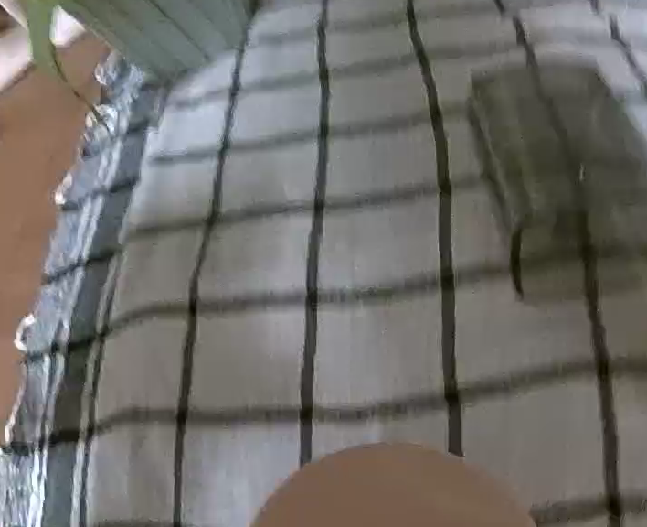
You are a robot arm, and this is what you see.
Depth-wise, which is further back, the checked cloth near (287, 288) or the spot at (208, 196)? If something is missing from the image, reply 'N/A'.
the spot at (208, 196)
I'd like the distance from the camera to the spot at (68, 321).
30.0cm
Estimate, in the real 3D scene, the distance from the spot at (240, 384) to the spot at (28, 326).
16.8cm
